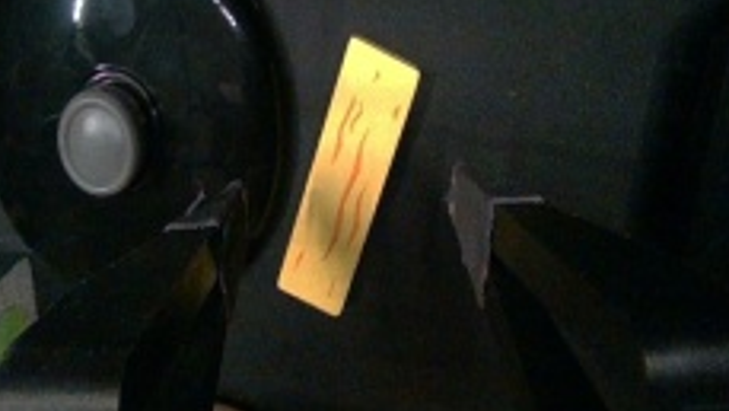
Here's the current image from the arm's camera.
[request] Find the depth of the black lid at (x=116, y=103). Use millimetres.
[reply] About 155 mm from the camera.
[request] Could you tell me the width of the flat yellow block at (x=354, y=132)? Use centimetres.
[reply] Just about 2.5 cm.
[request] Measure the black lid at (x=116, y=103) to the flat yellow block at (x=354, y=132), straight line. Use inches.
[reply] Somewhere around 3.1 in.
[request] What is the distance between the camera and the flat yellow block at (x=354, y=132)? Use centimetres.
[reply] I'd estimate 17.5 cm.
